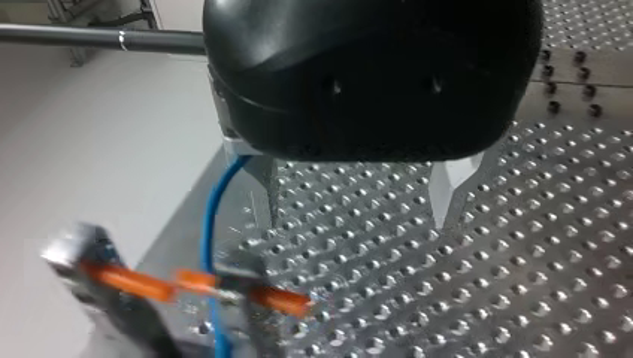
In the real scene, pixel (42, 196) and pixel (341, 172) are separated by 141.6 centimeters, point to point.
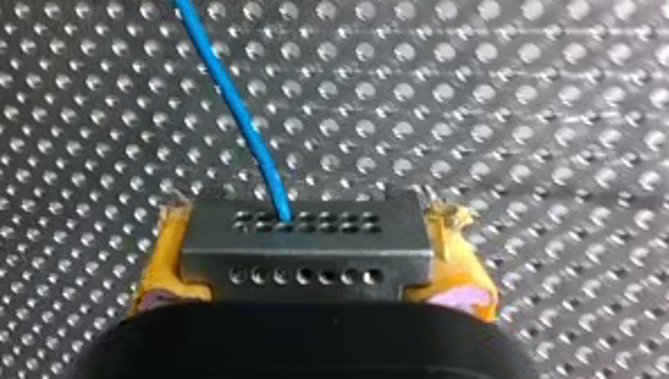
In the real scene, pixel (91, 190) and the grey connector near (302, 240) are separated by 32.9 centimeters, point to point.
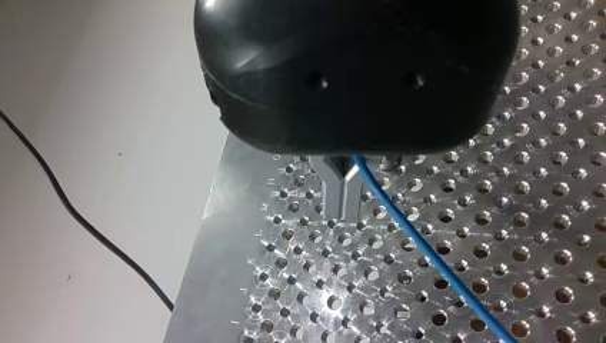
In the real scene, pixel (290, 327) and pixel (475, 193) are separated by 13.7 centimeters, point to point.
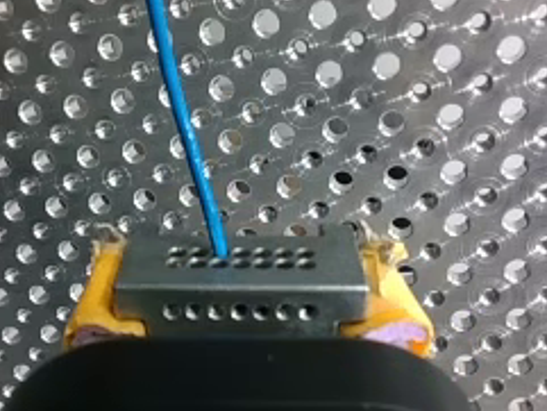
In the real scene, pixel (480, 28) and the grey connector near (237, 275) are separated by 15.3 centimeters, point to point.
